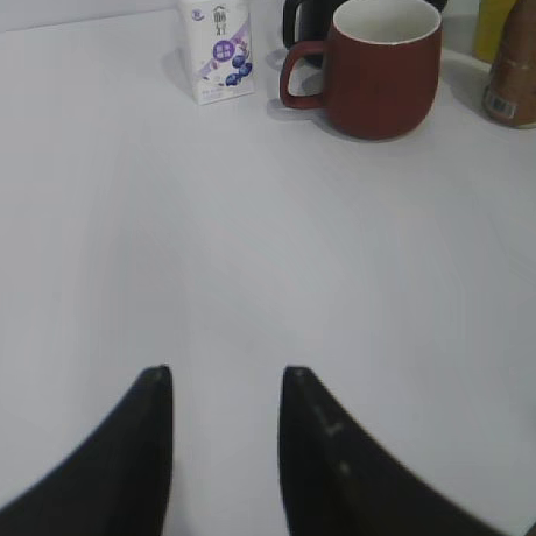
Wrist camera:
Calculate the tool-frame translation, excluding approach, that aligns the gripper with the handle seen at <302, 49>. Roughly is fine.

64 mm to the right, 63 mm up

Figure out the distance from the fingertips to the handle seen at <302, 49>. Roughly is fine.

378 mm

